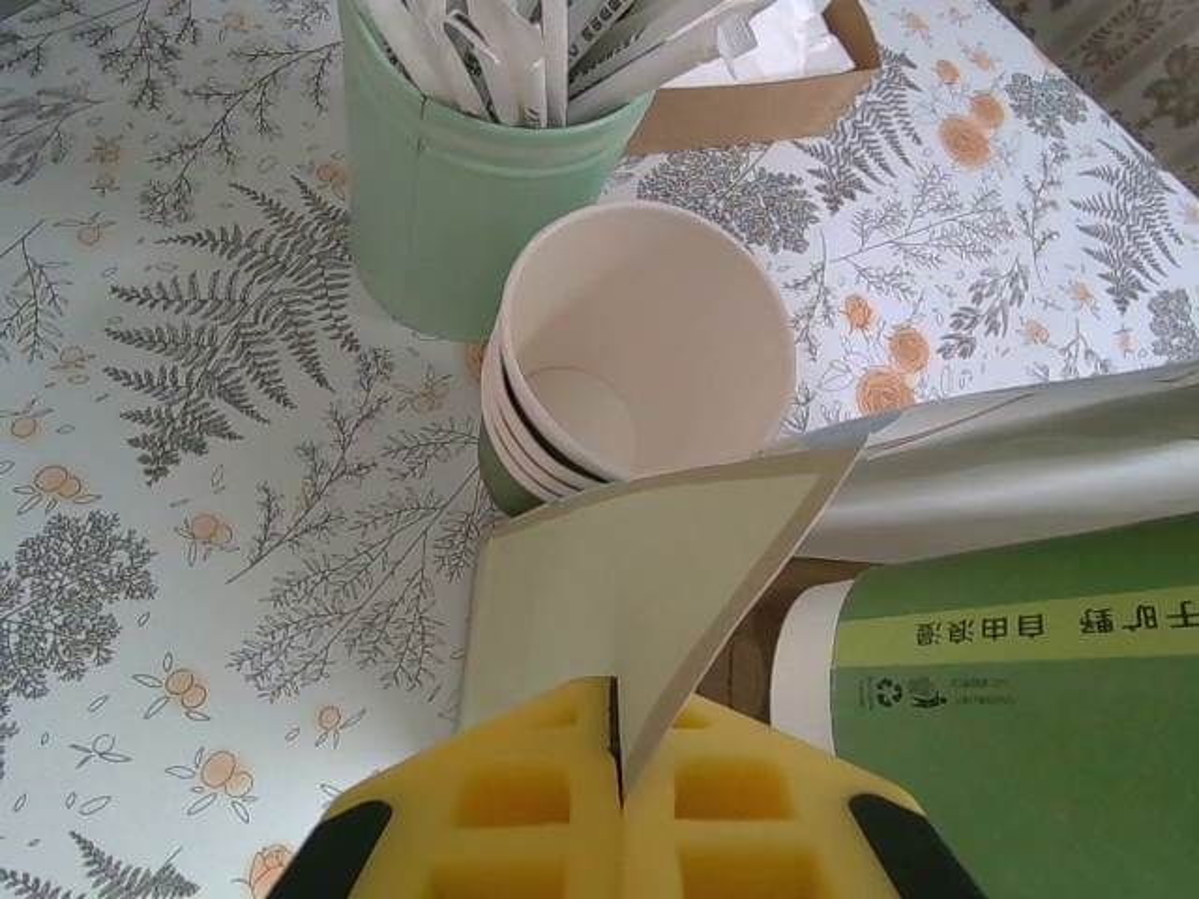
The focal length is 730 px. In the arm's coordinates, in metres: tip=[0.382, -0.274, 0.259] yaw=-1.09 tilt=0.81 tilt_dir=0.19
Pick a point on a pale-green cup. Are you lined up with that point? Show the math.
Pale-green cup: at (452, 188)
Spot straight below the gripper: (458, 698)
Error right in the picture: about -0.021 m
Error up in the picture: about 0.160 m
Picture right, in the arm's axes = (cos(yaw), sin(yaw)) = (cos(-1.09), sin(-1.09)) = (0.462, -0.887)
Picture up, in the arm's axes = (-sin(yaw), cos(yaw)) = (0.887, 0.462)
Move = error right * picture right + error up * picture up = -0.021 * (0.462, -0.887) + 0.160 * (0.887, 0.462) = (0.132, 0.093) m
Target = tip + move = (0.382, -0.274) + (0.132, 0.093) = (0.514, -0.181) m
Distance to move = sqrt(0.132^2 + 0.093^2) = 0.161 m
Lined up (within 0.02 m)? 0.161 >= 0.02, so no
